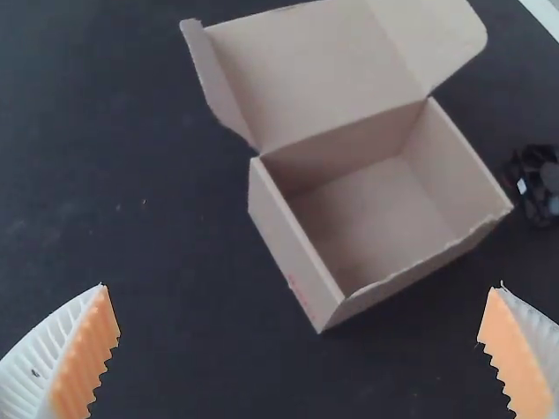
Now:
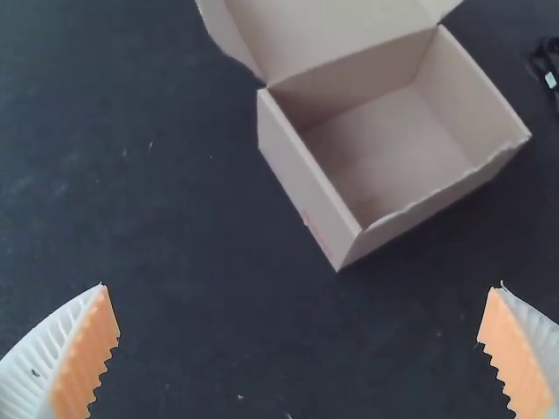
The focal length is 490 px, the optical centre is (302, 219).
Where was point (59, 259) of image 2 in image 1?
[51, 304]
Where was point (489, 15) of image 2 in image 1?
[480, 83]
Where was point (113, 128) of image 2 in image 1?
[108, 181]
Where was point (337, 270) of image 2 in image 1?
[319, 332]
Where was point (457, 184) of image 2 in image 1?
[438, 255]
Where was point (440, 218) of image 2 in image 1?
[421, 286]
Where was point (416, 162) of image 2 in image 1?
[400, 232]
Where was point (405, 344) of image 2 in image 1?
[382, 405]
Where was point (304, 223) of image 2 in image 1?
[289, 286]
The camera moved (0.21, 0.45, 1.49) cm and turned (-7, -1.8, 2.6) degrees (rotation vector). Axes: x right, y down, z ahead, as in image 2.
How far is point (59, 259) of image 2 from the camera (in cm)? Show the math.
Same point in image 1: (51, 304)
Lens distortion: too large to triangulate
Estimated depth ≈ 36.9 cm
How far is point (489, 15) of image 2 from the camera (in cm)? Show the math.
Same point in image 1: (480, 83)
Lens distortion: too large to triangulate
Estimated depth ≈ 52.5 cm
